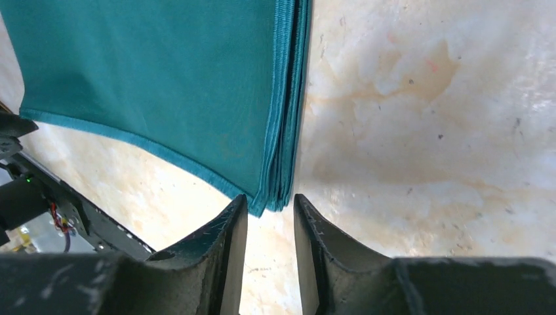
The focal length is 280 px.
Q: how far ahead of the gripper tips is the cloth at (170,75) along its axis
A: 6.7 centimetres
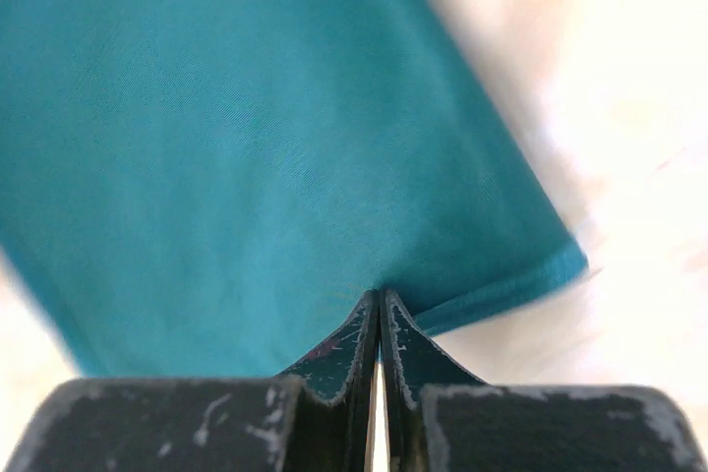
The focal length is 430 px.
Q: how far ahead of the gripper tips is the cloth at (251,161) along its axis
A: 4.0 centimetres
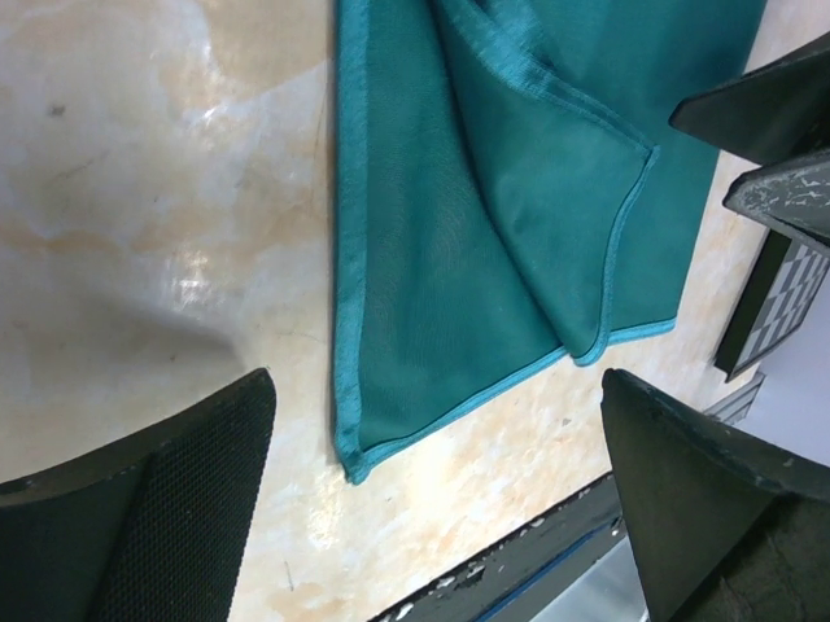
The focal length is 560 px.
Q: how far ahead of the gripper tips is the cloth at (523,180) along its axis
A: 7.9 centimetres
